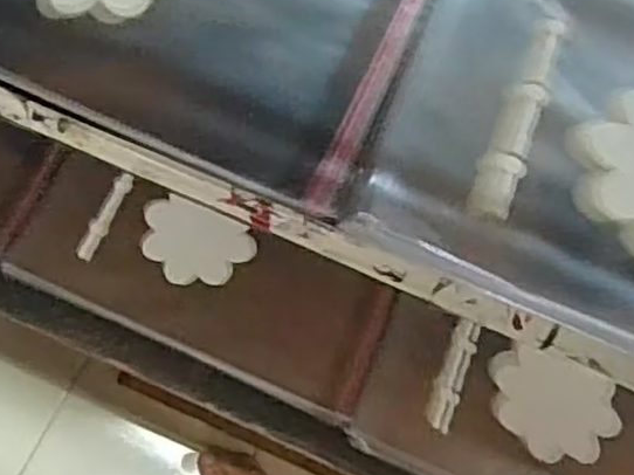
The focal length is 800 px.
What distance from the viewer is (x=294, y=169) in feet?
1.545

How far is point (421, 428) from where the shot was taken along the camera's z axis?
0.832m

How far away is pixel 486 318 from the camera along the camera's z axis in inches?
18.02

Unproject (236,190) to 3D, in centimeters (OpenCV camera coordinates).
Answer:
(-4.7, -2.8, 46.7)

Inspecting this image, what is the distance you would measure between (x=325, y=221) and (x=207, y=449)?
84.7 centimetres

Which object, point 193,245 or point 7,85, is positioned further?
point 193,245

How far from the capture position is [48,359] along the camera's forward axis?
49.02 inches

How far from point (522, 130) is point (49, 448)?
0.993 metres

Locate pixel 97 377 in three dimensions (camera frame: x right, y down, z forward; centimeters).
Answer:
(-34.1, 21.4, 125.0)

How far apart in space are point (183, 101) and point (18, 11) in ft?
0.410

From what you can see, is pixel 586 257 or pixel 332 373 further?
pixel 332 373

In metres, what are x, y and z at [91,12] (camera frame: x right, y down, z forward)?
(-0.146, -0.146, 0.502)

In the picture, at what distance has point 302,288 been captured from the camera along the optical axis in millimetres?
831

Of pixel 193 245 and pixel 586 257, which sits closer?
pixel 586 257

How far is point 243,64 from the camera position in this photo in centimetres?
50.0

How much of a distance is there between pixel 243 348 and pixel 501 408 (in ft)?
0.877

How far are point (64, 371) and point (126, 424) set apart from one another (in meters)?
0.126

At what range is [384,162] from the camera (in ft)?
1.575

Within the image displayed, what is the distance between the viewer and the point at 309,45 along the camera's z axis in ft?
1.665

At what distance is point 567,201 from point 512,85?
8.4 cm

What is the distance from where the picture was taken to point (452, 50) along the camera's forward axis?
0.520 m
